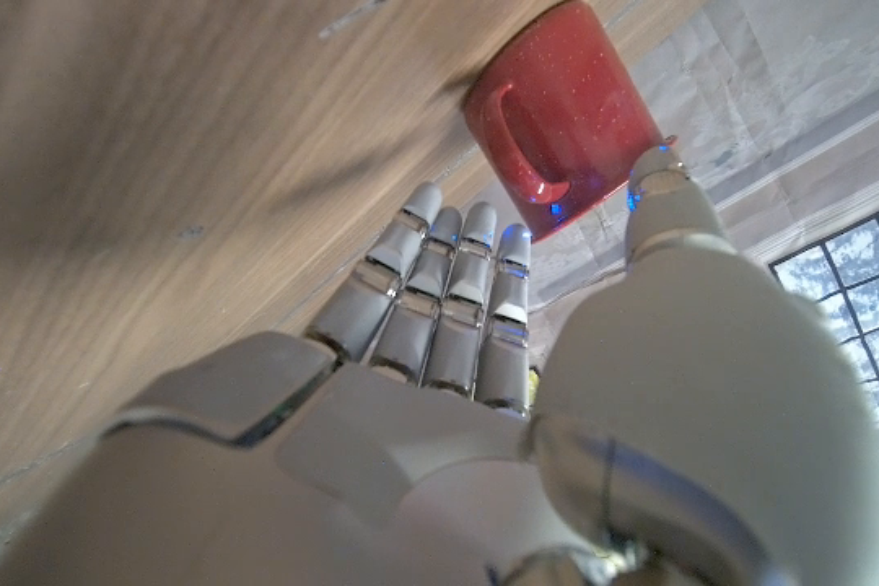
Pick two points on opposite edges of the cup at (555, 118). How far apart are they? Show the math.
Real size: about 7.3 cm
Opposite edges: (489, 157), (628, 76)
Apparent size = sqrt((628 - 489)^2 + (157 - 76)^2) = 161 px
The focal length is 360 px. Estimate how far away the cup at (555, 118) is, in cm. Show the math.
Depth = focal length * real size / apparent size = 360 * 7.3 / 161 = 16.3 cm
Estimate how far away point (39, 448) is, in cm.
23.5
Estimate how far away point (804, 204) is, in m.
0.44
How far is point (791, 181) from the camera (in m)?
0.44
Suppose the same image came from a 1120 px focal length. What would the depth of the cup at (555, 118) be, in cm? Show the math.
Depth = focal length * real size / apparent size = 1120 * 7.3 / 161 = 50.8 cm
